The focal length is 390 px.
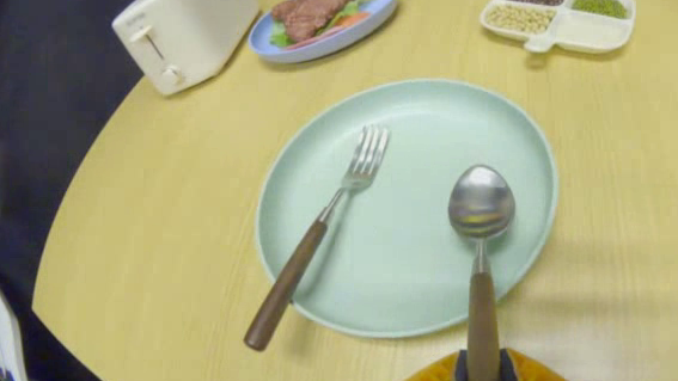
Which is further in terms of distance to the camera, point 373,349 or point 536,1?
point 536,1

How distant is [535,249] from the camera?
0.605ft

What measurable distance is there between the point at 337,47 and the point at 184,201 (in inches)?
9.77

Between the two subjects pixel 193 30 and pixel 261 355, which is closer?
pixel 261 355

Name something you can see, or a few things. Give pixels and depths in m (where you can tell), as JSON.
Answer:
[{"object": "fork", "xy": [317, 234], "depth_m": 0.250}, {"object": "spoon", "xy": [480, 226], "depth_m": 0.197}, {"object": "cream toaster", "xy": [187, 18]}, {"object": "pale green plate", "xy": [428, 118], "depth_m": 0.299}]

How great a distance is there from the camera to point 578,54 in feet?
0.974

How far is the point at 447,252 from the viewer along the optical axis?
22.9 cm

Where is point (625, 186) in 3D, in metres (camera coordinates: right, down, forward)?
(0.189, -0.003, 0.205)

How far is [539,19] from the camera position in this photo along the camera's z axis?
322 millimetres

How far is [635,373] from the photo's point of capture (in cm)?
13.9

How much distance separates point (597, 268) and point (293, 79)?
1.224 ft

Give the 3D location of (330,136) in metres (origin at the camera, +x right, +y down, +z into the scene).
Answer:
(-0.008, -0.050, 0.319)

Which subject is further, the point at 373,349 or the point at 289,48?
the point at 289,48

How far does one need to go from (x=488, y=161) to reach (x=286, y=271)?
161 millimetres

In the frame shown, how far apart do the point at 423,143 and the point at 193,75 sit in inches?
14.41

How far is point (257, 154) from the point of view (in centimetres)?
36.6

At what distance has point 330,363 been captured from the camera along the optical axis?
8.74 inches

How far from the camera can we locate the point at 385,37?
0.418 meters
